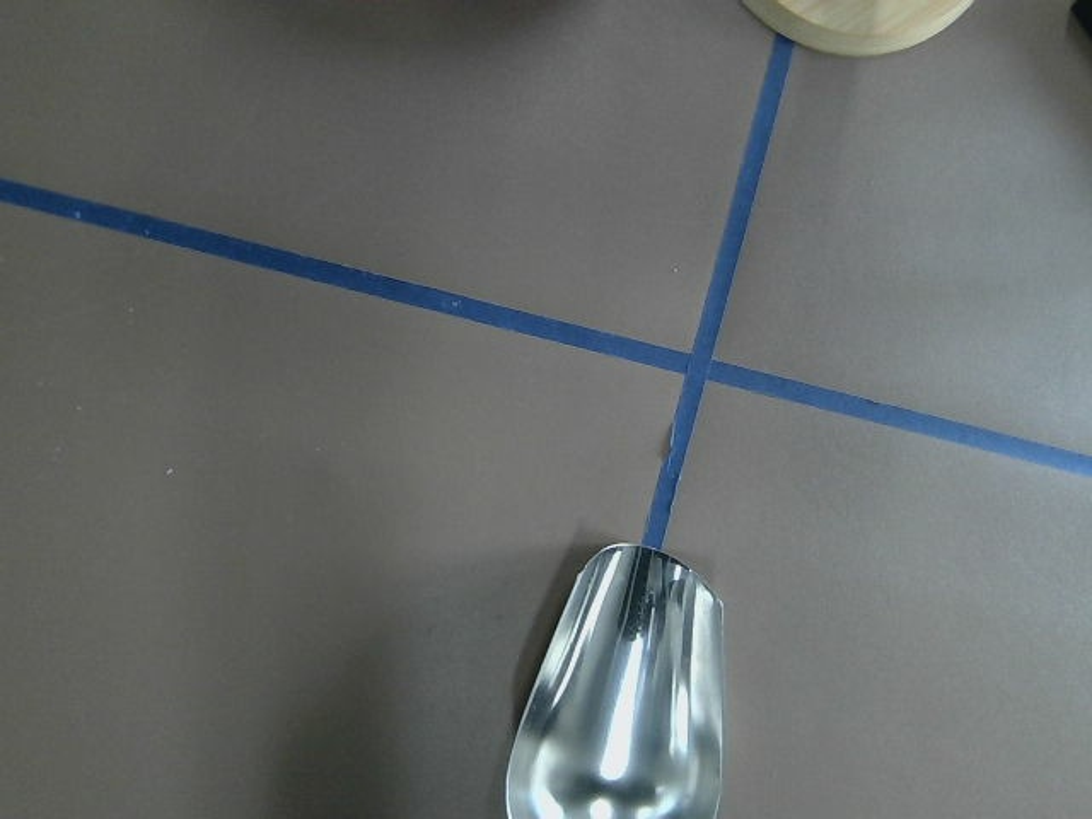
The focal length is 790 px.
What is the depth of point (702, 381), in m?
0.37
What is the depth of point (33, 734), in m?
0.36
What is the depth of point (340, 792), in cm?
37.0
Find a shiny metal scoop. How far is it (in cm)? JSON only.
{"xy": [620, 726], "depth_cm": 35.3}
